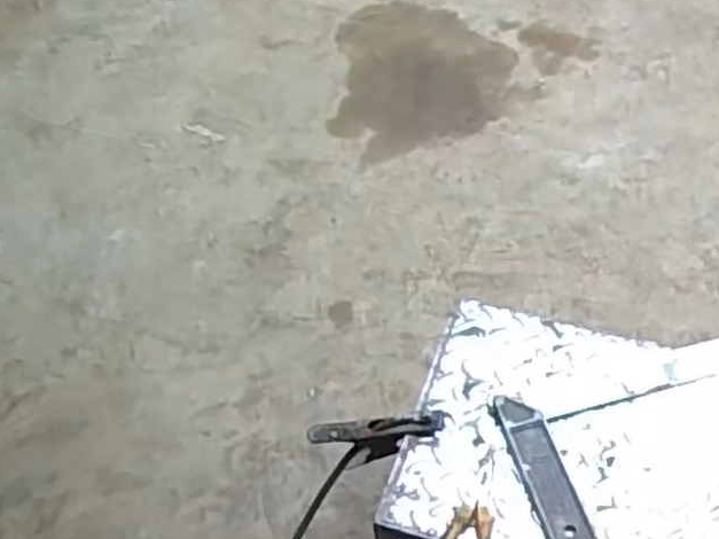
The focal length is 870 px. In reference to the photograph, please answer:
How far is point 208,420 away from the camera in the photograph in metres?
1.261

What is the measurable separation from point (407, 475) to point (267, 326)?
0.569m

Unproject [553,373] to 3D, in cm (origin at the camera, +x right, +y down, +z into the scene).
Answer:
(21.1, 11.3, 93.0)

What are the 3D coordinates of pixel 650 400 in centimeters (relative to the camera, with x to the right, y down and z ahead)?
(31.3, 14.0, 90.4)

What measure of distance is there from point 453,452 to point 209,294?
0.664 metres

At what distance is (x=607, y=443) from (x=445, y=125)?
903mm

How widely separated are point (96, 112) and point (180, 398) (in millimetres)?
690

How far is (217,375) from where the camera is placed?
1323 mm

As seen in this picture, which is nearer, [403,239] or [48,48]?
[403,239]

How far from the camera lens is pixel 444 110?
1.687m

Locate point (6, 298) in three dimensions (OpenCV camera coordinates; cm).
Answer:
(-56.2, 5.1, 145.0)

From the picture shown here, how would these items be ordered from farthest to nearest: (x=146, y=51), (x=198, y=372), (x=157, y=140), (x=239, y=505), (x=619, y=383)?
(x=146, y=51) > (x=157, y=140) > (x=198, y=372) > (x=239, y=505) > (x=619, y=383)

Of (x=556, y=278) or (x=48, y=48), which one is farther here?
(x=48, y=48)

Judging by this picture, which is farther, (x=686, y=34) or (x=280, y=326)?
(x=686, y=34)

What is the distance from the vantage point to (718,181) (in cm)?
151.7

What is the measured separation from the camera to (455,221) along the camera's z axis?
1.514 meters

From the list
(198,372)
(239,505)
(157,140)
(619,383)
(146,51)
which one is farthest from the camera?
(146,51)

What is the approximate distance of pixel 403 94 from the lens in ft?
5.697

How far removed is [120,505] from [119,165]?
68.3 cm

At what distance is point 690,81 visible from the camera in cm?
170.9

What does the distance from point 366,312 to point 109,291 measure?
0.419 meters

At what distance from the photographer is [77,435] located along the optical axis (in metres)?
1.263

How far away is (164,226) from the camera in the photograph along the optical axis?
153.1 centimetres
